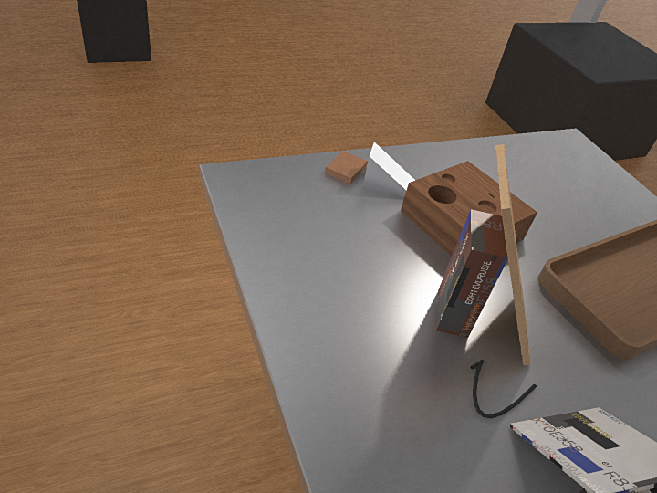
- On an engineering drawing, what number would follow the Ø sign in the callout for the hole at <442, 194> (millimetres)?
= 43
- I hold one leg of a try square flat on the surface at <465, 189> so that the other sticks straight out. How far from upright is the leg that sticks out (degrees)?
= 0
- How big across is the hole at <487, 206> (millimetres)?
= 27
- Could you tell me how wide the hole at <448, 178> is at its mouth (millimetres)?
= 22
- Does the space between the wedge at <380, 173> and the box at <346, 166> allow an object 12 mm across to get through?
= no
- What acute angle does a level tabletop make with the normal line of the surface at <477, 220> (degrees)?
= 90
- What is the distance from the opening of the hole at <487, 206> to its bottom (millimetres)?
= 6
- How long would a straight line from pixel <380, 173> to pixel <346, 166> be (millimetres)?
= 64
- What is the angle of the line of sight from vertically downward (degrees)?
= 47
